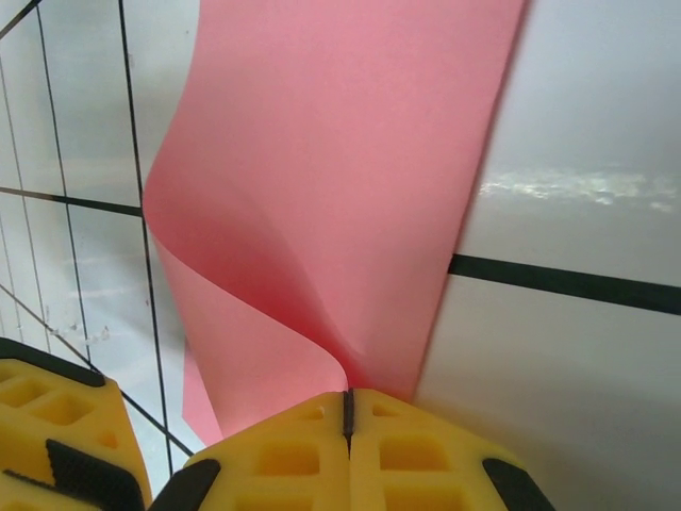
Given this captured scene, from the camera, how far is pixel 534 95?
0.065m

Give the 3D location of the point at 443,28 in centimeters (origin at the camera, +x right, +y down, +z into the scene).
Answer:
(1.8, -4.0, 7.3)

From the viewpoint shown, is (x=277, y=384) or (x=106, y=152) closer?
(x=277, y=384)

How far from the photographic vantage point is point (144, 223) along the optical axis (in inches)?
6.67

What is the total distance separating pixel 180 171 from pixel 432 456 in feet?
0.367

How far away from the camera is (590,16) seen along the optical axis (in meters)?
0.058

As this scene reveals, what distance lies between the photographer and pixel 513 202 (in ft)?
0.230

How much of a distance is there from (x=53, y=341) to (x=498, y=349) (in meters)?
0.340

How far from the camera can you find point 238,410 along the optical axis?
0.444ft

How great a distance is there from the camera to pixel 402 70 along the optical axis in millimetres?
79

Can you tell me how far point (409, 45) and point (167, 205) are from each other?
9.8 cm

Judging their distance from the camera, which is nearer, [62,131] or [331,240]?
[331,240]

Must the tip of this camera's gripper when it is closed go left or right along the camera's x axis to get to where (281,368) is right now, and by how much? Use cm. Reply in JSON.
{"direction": "left", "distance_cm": 1.8}

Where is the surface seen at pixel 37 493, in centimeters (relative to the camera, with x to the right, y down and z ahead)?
(-5.2, 4.0, 7.2)

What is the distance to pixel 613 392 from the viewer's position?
2.54 inches

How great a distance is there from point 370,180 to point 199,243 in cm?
6.8

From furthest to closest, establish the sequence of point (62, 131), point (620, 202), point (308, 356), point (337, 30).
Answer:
point (62, 131)
point (308, 356)
point (337, 30)
point (620, 202)

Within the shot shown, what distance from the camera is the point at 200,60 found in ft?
0.402

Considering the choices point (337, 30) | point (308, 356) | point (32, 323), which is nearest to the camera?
point (337, 30)

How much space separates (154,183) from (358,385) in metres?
0.100

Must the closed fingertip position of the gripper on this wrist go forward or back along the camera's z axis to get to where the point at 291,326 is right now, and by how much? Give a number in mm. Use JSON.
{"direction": "forward", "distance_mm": 19}

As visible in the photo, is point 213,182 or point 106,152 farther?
point 106,152

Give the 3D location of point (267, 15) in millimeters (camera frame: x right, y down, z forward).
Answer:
(-18, -59, 101)

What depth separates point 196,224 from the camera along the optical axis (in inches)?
5.20

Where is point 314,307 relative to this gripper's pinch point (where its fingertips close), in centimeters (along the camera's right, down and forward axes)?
(-0.8, -2.3, 1.1)

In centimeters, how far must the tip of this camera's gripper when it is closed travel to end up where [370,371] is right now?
1.1

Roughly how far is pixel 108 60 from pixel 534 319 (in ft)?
0.595
